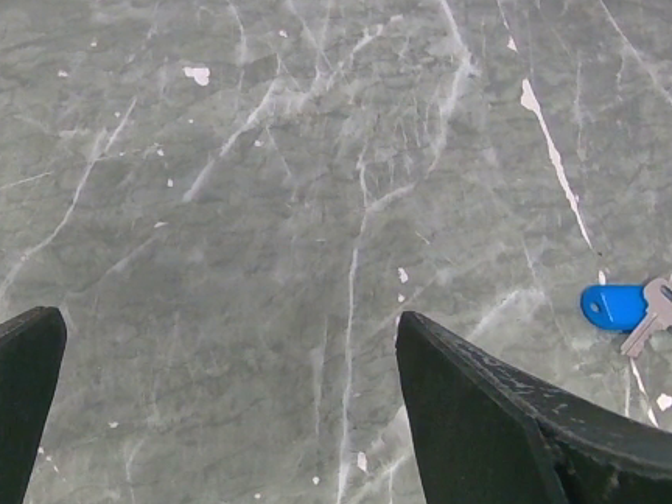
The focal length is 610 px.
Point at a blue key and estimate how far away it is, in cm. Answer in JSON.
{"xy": [615, 307], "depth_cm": 27.9}
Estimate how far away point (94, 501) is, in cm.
21.3
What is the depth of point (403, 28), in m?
0.330
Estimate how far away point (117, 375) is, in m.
0.232
